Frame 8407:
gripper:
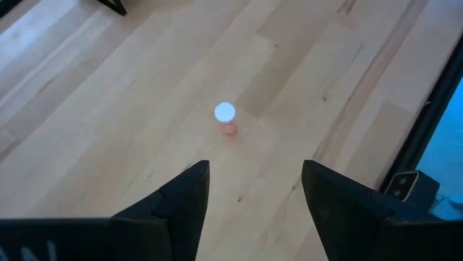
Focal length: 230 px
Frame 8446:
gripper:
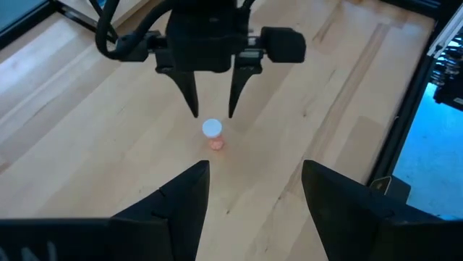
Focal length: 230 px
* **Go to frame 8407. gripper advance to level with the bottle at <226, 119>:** 7.4 inches
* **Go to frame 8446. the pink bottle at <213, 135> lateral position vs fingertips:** left by 1.5 inches
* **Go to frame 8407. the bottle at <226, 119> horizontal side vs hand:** left
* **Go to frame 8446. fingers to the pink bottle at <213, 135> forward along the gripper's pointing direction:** 8.0 inches
